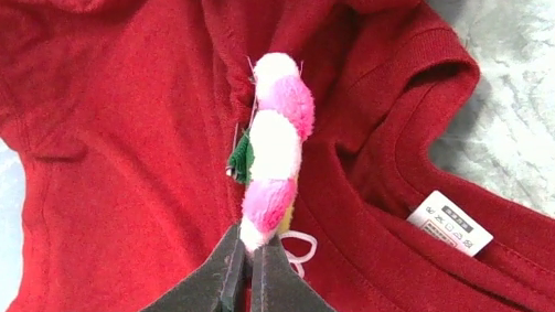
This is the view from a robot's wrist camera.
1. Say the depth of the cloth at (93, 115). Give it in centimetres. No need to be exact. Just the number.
35
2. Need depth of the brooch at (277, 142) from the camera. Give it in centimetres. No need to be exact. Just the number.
12
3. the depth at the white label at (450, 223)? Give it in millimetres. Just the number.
172
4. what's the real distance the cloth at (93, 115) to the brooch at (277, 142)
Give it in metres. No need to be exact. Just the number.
0.27
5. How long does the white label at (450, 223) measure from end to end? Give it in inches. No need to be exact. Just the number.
1
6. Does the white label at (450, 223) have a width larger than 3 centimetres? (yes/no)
No.
